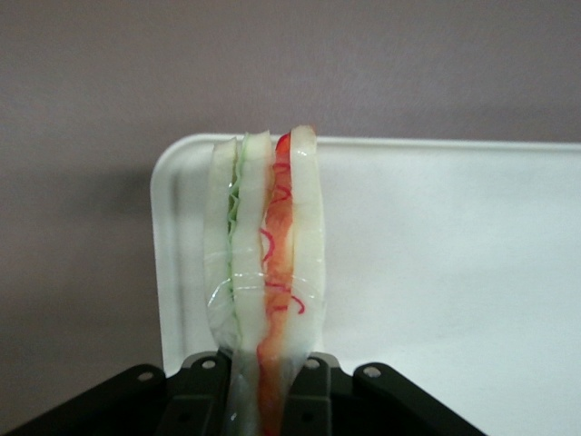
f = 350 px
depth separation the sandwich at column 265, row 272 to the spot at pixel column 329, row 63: 7.4cm.
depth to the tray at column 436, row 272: 23.5cm.
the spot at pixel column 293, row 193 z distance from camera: 14.1cm.
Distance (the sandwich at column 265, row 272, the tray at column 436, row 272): 15.0cm.
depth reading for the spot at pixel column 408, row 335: 24.5cm.
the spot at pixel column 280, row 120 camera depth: 21.1cm.
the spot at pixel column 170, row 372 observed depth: 23.5cm.
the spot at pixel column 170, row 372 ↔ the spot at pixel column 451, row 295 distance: 19.7cm.
